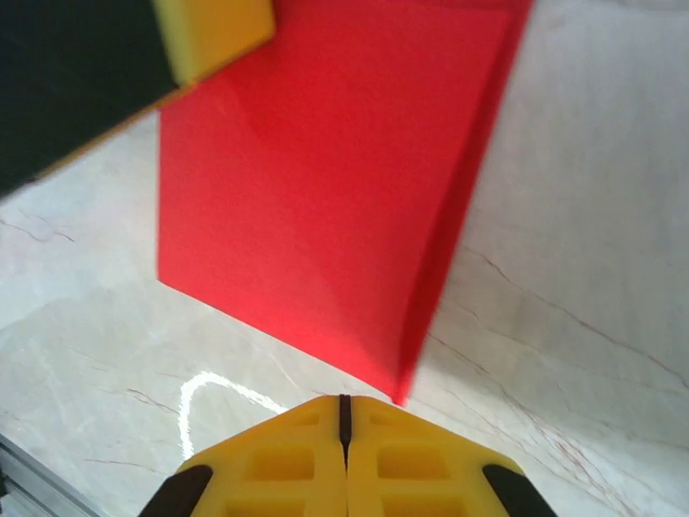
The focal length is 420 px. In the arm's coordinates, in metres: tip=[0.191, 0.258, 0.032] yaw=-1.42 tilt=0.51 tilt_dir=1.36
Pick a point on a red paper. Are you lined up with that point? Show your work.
Red paper: at (319, 164)
Going straight down, the gripper lands at: (387, 368)
Error right in the picture ≈ -0.018 m
Error up in the picture ≈ 0.053 m
Picture right, in the arm's axes = (cos(yaw), sin(yaw)) = (cos(-1.42), sin(-1.42)) = (0.150, -0.989)
Picture up, in the arm's axes = (-sin(yaw), cos(yaw)) = (0.989, 0.150)
Move = error right * picture right + error up * picture up = -0.018 * (0.150, -0.989) + 0.053 * (0.989, 0.150) = (0.050, 0.026) m
Target = tip + move = (0.191, 0.258) + (0.050, 0.026) = (0.241, 0.284) m
Length of the move = sqrt(0.050^2 + 0.026^2) = 0.056 m
Lined up (within 0.02 m)? 0.056 >= 0.02, so no
